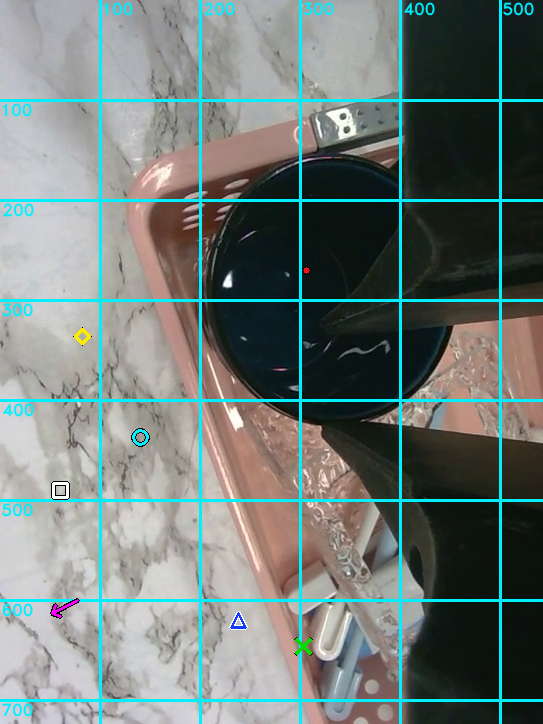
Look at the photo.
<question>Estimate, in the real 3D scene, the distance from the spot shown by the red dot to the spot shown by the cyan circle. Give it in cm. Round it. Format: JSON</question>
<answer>{"answer_cm": 12}</answer>
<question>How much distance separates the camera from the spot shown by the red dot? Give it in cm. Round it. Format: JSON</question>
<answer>{"answer_cm": 17}</answer>
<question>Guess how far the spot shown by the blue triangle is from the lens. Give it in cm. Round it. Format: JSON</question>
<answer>{"answer_cm": 25}</answer>
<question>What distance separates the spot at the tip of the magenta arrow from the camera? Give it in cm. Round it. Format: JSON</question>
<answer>{"answer_cm": 23}</answer>
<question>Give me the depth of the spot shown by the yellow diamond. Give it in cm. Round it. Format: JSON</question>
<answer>{"answer_cm": 21}</answer>
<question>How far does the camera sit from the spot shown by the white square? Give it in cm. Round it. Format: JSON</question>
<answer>{"answer_cm": 22}</answer>
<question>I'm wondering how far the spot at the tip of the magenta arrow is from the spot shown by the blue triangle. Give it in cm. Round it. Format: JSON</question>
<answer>{"answer_cm": 10}</answer>
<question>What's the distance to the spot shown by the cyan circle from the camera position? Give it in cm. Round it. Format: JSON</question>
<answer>{"answer_cm": 22}</answer>
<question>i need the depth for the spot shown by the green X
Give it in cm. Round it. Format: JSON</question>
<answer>{"answer_cm": 23}</answer>
